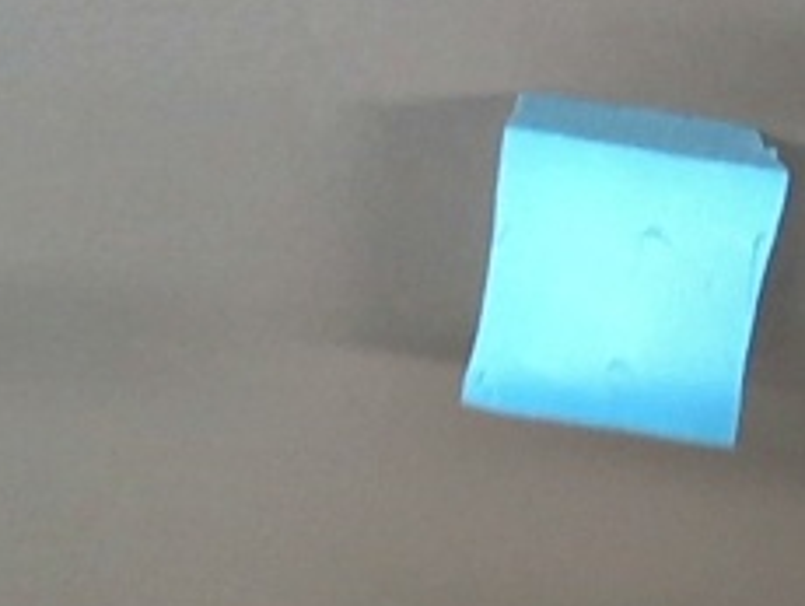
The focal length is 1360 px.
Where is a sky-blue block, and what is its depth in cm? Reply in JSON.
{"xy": [635, 229], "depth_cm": 28.4}
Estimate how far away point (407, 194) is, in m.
0.342
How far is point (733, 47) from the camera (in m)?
0.333
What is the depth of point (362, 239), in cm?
34.4
